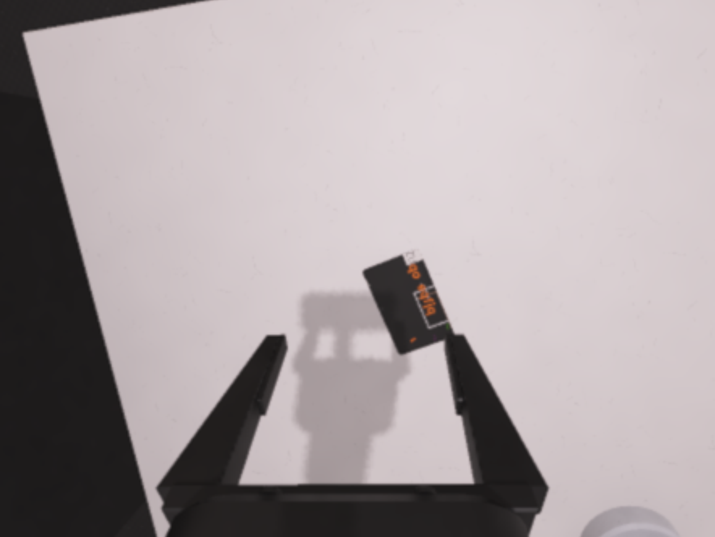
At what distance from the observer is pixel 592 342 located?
30.4 centimetres

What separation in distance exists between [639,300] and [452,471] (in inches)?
9.06

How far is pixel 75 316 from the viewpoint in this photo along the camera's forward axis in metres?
0.599

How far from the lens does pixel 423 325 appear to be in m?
0.326

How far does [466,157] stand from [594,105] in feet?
0.333

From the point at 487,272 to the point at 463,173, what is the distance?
0.280 feet

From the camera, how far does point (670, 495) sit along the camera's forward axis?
328 mm

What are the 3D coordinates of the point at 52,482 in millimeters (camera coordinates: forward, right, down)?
(561, -403, 284)

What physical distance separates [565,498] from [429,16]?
0.439m

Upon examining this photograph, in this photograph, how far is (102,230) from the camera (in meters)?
0.358

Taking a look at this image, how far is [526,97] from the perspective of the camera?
10.37 inches

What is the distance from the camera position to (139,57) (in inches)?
12.17

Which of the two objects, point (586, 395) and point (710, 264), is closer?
point (710, 264)

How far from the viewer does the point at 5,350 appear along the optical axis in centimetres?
50.9

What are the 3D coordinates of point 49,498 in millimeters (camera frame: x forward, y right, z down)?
(557, -403, 302)

